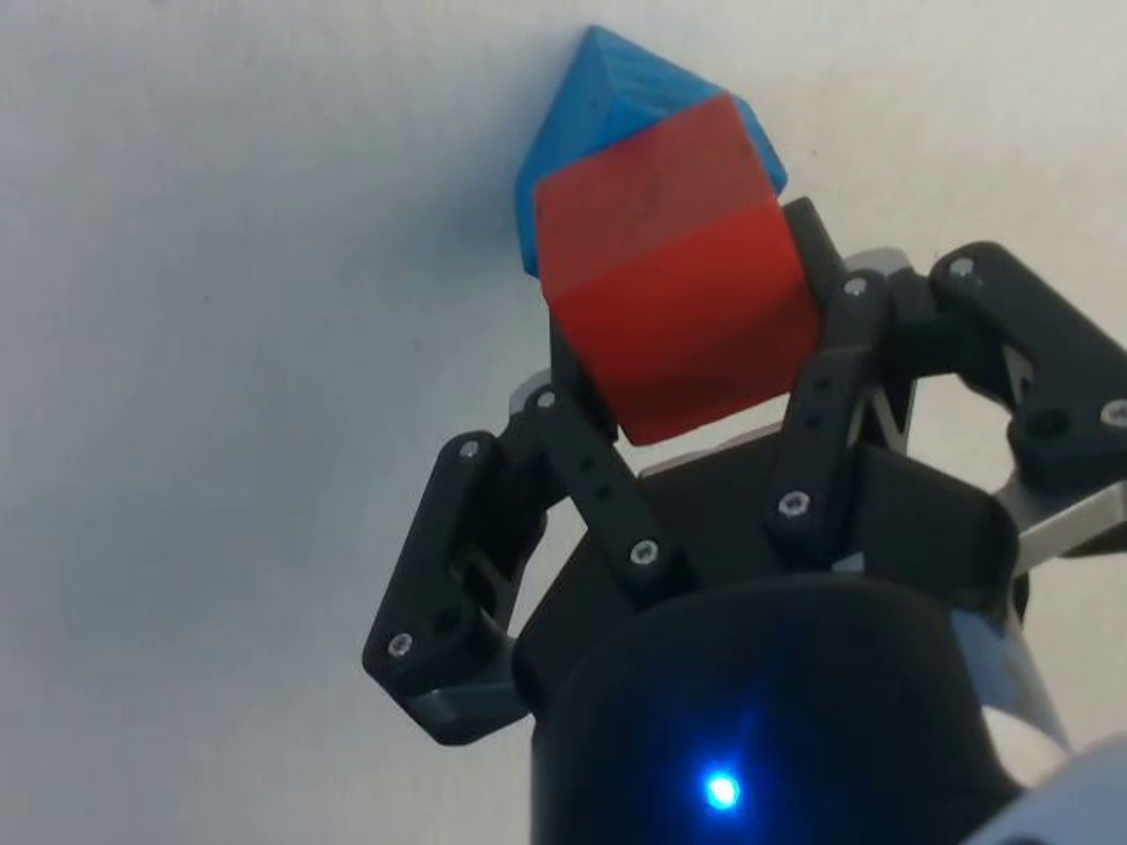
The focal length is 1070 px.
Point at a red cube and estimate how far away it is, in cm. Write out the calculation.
Location: (678, 298)
Edges: (560, 328), (787, 228)
Size in pixels = √((787 - 560)² + (328 - 228)²) = 248 px
Actual size ≈ 4.4 cm
Depth = focal length · actual size / size in pixels = 1070 · 4.4 / 248 = 19.0 cm
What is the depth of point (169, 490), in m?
0.365
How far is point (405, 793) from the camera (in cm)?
48.1
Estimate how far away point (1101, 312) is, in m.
0.350
